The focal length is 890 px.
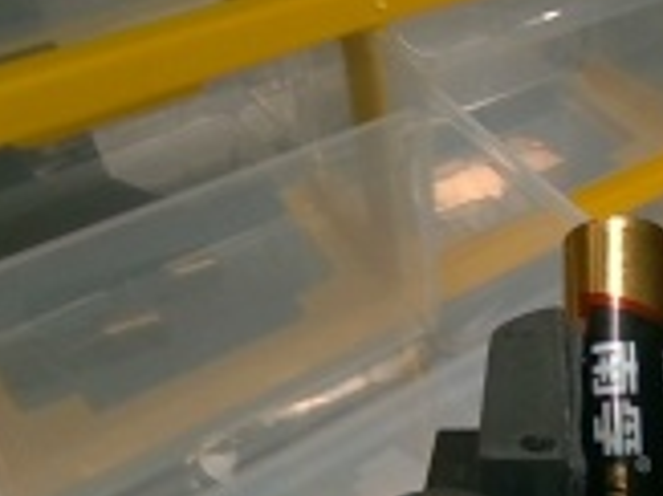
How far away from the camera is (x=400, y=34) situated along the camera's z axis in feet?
0.695

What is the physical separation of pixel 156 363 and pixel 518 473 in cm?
14.5

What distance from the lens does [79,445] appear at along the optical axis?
207mm

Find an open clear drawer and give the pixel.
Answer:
(181, 355)

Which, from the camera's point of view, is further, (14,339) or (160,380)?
(160,380)

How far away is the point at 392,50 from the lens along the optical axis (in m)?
0.211

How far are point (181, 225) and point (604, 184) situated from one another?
0.516 ft

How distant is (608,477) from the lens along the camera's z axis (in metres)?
0.087

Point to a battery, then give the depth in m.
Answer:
(628,416), 0.090 m

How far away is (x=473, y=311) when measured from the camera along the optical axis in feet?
0.737

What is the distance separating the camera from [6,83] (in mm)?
181

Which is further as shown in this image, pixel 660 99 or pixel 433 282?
pixel 660 99

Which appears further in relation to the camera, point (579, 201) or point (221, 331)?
point (579, 201)

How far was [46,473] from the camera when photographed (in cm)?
20.6

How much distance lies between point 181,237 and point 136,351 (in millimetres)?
29

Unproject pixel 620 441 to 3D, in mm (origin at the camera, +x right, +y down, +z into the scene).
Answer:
(30, 20, 89)

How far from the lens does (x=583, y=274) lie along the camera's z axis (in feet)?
0.321

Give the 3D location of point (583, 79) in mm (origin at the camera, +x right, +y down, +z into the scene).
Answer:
(74, -50, 255)

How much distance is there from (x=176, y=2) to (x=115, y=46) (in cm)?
1.6
